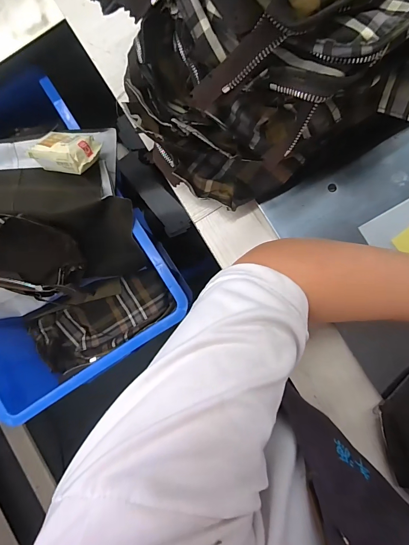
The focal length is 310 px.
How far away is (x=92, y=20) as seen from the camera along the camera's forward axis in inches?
15.13

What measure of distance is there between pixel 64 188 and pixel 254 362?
0.45m

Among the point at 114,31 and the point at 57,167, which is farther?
the point at 57,167

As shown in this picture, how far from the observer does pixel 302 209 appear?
338mm

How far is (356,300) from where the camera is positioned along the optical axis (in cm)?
25.5

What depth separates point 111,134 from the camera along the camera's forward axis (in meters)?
0.53

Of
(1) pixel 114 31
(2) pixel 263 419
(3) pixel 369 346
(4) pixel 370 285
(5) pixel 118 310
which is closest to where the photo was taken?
(2) pixel 263 419

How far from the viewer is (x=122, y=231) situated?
525 millimetres

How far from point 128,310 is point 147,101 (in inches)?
16.65

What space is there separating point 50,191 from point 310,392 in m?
0.48

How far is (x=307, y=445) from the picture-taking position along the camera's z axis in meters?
0.21

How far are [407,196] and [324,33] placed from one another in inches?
8.27

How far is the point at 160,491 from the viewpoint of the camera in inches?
5.03

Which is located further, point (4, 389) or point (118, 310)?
point (118, 310)

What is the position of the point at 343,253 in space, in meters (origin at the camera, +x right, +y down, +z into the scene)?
(0.114, -0.016, 0.253)

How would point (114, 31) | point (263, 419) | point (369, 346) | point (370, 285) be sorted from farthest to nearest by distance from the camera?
point (114, 31) → point (369, 346) → point (370, 285) → point (263, 419)

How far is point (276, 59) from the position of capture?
0.682ft

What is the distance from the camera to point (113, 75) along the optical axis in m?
0.37

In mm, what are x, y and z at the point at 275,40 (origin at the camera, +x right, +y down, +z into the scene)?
(45, -147, 196)

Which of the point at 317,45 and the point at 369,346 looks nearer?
the point at 317,45

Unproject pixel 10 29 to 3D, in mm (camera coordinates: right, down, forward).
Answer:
(-348, -437, 554)

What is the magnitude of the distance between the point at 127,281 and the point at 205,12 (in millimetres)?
514

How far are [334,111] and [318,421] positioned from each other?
25.8 cm
